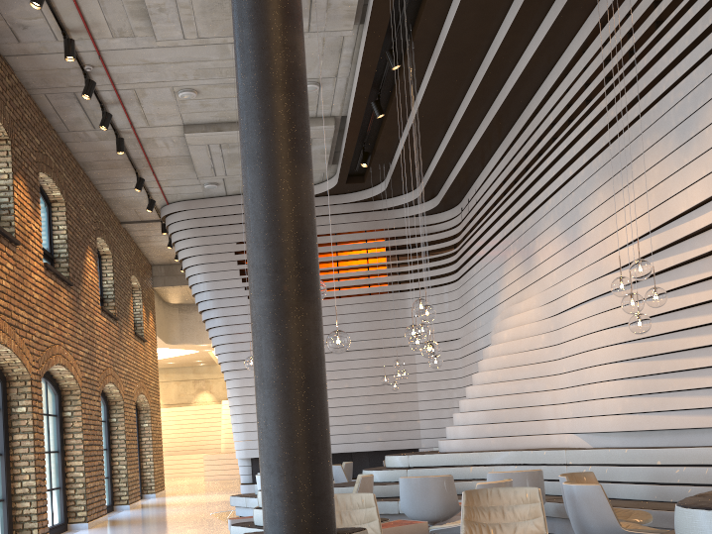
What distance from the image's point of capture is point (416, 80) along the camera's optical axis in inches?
489

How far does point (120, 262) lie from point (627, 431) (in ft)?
39.1

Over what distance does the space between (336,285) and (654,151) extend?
31.9 ft

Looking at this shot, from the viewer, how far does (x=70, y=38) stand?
10.7 m

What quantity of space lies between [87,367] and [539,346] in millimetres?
7446

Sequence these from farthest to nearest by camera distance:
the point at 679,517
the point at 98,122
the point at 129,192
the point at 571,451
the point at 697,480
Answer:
the point at 129,192
the point at 98,122
the point at 571,451
the point at 697,480
the point at 679,517

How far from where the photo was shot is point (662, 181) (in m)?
7.97

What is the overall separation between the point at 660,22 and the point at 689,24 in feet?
2.55

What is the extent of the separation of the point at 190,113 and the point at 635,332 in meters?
8.32

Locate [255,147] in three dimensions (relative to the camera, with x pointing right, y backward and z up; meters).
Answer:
(-0.52, -4.57, 0.60)

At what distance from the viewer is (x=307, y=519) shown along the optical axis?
4189mm

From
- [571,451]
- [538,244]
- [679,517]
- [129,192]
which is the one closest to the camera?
[679,517]

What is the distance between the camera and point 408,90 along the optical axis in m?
12.7

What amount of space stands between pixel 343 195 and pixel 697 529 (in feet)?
49.0

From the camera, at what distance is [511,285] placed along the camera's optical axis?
41.9 feet

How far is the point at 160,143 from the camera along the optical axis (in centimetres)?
1439

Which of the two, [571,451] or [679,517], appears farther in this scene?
[571,451]

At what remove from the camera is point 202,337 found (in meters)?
29.9

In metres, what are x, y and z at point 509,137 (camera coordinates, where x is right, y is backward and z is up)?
(2.17, -13.10, 1.81)

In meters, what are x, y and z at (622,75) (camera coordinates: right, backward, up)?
(2.54, -9.01, 1.80)

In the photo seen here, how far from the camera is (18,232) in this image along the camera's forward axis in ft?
35.6

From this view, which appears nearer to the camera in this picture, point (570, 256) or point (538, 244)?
point (570, 256)
